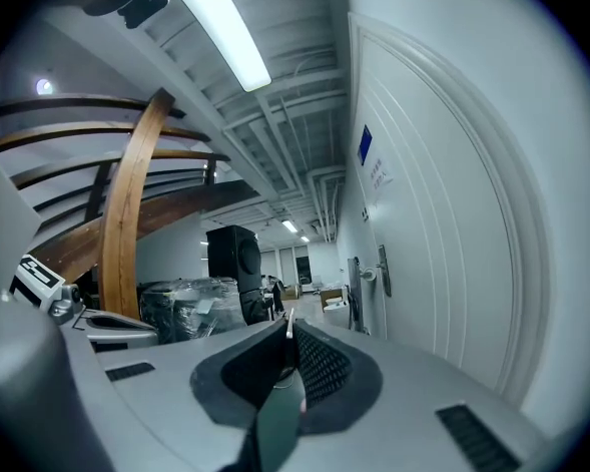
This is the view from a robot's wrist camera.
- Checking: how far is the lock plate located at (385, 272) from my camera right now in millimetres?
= 890
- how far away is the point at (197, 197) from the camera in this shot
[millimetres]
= 1103
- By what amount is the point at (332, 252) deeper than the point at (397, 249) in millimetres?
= 3784
